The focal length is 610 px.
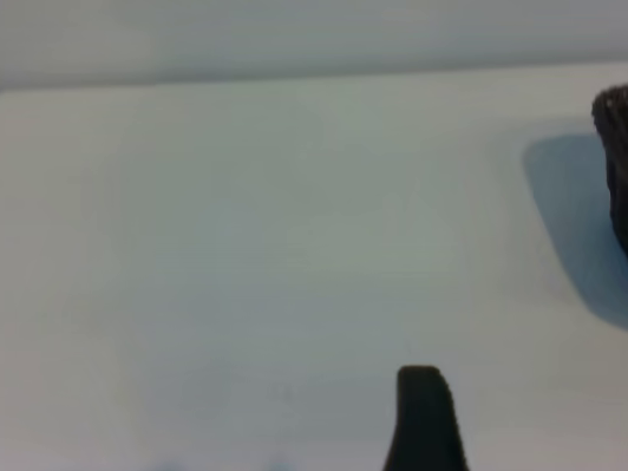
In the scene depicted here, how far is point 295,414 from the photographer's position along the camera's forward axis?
0.340m

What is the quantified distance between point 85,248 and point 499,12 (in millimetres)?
406

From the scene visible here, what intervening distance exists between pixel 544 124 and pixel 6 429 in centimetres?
45.2

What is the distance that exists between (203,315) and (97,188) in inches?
6.32

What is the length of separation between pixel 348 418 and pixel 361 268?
100mm

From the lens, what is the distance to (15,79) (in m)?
0.573

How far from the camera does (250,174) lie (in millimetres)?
480

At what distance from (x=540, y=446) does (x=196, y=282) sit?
0.221 meters

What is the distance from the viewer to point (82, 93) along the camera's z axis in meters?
0.565

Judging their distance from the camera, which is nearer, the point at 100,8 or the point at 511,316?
the point at 511,316

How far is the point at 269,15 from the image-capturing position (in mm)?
536

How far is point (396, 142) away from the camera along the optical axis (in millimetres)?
505

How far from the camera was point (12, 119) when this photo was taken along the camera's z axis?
53.9 centimetres

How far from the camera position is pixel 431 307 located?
37.8 centimetres

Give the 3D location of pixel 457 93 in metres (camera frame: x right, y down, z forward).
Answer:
(0.131, -0.130, 0.552)

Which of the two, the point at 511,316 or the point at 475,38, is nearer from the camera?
the point at 511,316

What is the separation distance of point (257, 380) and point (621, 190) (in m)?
0.266

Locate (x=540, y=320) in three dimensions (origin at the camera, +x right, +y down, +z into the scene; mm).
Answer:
(136, 51, 372)

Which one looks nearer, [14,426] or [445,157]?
[14,426]

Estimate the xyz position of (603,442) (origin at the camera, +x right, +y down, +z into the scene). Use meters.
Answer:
(0.152, 0.108, 0.329)

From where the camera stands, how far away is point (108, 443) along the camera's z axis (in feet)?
1.098
